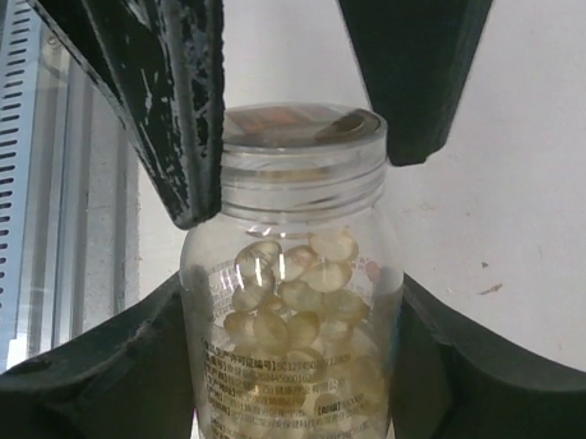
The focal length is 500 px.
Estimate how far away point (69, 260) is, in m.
0.357
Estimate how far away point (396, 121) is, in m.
0.130
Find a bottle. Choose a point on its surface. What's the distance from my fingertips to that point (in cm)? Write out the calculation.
Where the fingertips would meet: pixel (294, 275), depth ≈ 14.9 cm
Bottle: pixel (293, 276), depth ≈ 9.3 cm
Ahead = object depth − fingertip depth = 9.3 − 14.9 = -5.6 cm
Right of the fingertips ≈ 0.0 cm
Down from the fingertips ≈ -0.7 cm
Distance = √(ahead² + right² + down²) = √((-5.6)² + 0.0² + (-0.7)²) = 5.6 cm
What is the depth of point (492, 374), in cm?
7.0
